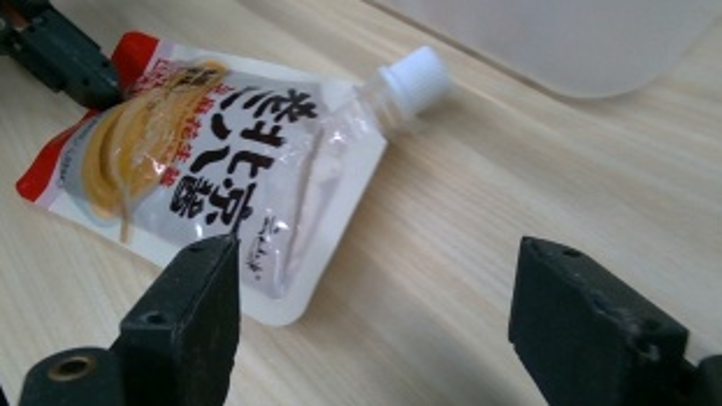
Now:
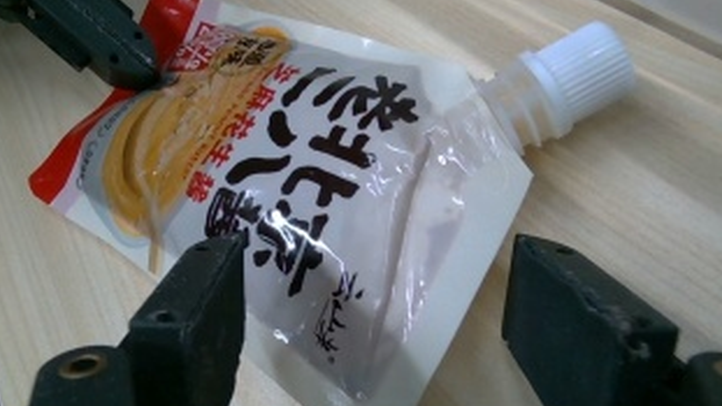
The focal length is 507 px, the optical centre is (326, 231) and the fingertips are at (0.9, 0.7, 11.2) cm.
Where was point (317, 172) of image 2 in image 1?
[248, 154]
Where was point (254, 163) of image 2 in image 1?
[207, 155]
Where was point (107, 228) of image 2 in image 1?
[85, 215]
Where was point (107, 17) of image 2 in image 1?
[81, 50]
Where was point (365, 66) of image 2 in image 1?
[282, 84]
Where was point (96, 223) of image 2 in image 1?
[75, 212]
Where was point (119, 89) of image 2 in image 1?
[89, 109]
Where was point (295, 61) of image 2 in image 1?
[231, 82]
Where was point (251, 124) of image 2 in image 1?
[199, 125]
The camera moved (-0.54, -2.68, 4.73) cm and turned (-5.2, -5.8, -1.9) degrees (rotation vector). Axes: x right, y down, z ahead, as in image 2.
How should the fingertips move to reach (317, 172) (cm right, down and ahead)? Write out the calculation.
Same point in image 1: (248, 154)
Lens distortion: small
With the camera's turn undone = (248, 154) rotated by (5.2, 5.8, 1.9) degrees = (302, 105)
Parallax in y = 105 - 172 = -67 px
Pixels from centre = 105 - 231 = -126 px
Depth = (focal length × move down - pixels from centre × move ahead) / parallax = (507 × (-2.68) - (-126) × 4.73) / (-67) = (-1358.76 - (-595.98)) / (-67) = -762.78 / (-67) = 11.4 cm
Right of the camera = (x - centre x) × depth / focal length = (317 - 326) × 11.4 / 507 = -0.2 cm
Down from the camera = (y - centre y) × depth / focal length = (172 - 231) × 11.4 / 507 = -1.3 cm
Offset = (right, down, depth) - fingertips = (-0.2, -1.3, 11.4) - (0.9, 0.7, 11.2) = (-1.1, -2.0, 0.2) cm
Is that point where the fingertips would close? no
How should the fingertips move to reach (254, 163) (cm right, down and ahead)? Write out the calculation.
Same point in image 1: (207, 155)
Lens distortion: small
With the camera's turn undone = (207, 155) rotated by (5.2, 5.8, 1.9) degrees = (262, 106)
Parallax in y = 106 - 163 = -57 px
Pixels from centre = 106 - 231 = -125 px
Depth = (focal length × move down - pixels from centre × move ahead) / parallax = (507 × (-2.68) - (-125) × 4.73) / (-57) = (-1358.76 - (-591.25)) / (-57) = -767.51 / (-57) = 13.5 cm
Right of the camera = (x - centre x) × depth / focal length = (254 - 326) × 13.5 / 507 = -1.9 cm
Down from the camera = (y - centre y) × depth / focal length = (163 - 231) × 13.5 / 507 = -1.8 cm
Offset = (right, down, depth) - fingertips = (-1.9, -1.8, 13.5) - (0.9, 0.7, 11.2) = (-2.8, -2.5, 2.3) cm
Is that point where the fingertips would close? no
